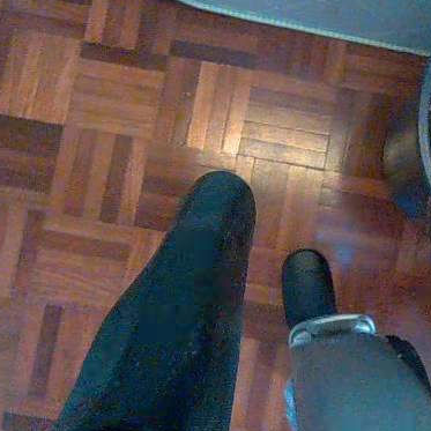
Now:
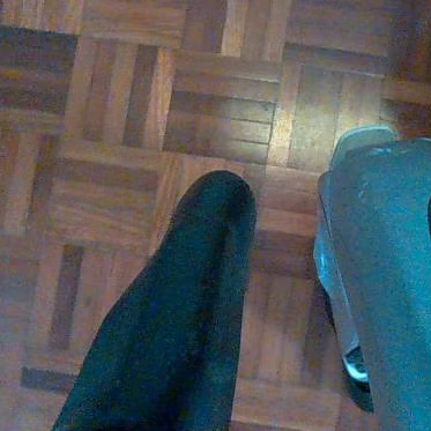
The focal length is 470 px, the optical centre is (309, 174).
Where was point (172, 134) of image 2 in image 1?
[143, 213]
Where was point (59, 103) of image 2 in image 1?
[45, 182]
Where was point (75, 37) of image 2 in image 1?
[61, 126]
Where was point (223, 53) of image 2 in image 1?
[189, 145]
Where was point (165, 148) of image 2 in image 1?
[137, 224]
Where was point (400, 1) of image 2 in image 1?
[338, 106]
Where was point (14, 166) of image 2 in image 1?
[3, 237]
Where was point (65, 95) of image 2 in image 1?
[50, 176]
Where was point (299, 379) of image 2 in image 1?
[245, 422]
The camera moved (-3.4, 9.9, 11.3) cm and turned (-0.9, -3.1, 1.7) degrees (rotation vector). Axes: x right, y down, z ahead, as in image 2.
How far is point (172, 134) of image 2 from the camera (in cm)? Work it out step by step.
Match in image 1: (143, 213)
Lens distortion: small
With the camera's turn undone = (143, 213) rotated by (0.9, 3.1, -1.7) degrees = (172, 209)
Parallax in y = 209 − 134 = 75 px
Pixels from centre = 209 − 174 = 35 px
Depth = (focal length × move down − pixels from centre × move ahead) ÷ parallax = (470 × 9.9 − 35 × 11.3) ÷ 75 = (4653 − 395.5) ÷ 75 = 4257.5 ÷ 75 = 56.8 cm
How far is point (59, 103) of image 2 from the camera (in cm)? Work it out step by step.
Match in image 1: (45, 182)
Lens distortion: small
With the camera's turn undone = (45, 182) rotated by (0.9, 3.1, -1.7) degrees = (78, 182)
Parallax in y = 182 − 103 = 79 px
Pixels from centre = 182 − 174 = 8 px
Depth = (focal length × move down − pixels from centre × move ahead) ÷ parallax = (470 × 9.9 − 8 × 11.3) ÷ 79 = (4653 − 90.4) ÷ 79 = 4562.6 ÷ 79 = 57.8 cm
